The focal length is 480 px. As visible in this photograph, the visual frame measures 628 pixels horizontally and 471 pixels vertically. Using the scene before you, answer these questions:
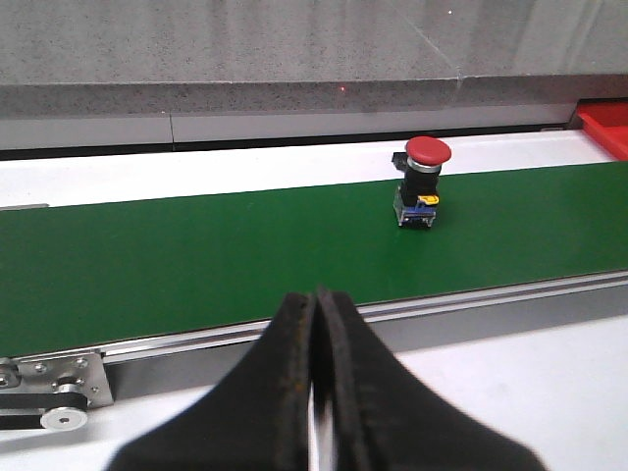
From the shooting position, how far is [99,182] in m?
0.553

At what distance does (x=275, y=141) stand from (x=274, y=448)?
1.976 feet

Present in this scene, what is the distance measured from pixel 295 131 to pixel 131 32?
25.5cm

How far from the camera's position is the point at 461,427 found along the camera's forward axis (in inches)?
2.56

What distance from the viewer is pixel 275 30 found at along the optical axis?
70.0cm

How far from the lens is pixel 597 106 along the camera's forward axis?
721 mm

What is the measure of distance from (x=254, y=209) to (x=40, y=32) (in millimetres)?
417

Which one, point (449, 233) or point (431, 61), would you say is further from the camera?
point (431, 61)

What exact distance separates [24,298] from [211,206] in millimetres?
159

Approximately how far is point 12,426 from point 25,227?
156mm

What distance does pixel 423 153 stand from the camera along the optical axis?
0.390 metres

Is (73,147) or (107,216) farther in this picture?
(73,147)

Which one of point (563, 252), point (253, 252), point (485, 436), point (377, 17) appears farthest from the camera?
point (377, 17)

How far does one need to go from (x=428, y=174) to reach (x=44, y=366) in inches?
12.15

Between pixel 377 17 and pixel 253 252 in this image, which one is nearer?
pixel 253 252

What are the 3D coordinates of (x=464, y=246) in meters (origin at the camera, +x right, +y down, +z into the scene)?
(0.130, 0.029, 0.418)

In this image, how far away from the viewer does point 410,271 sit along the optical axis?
39.2 cm

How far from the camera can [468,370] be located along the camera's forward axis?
40.7 centimetres

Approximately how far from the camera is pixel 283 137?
0.645m

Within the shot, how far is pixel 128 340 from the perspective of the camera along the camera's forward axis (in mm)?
324

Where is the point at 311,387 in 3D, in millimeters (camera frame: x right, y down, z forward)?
(-1, 34, 95)

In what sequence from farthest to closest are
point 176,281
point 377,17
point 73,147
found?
point 377,17
point 73,147
point 176,281

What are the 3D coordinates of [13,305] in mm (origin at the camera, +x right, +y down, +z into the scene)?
(-209, 64, 336)
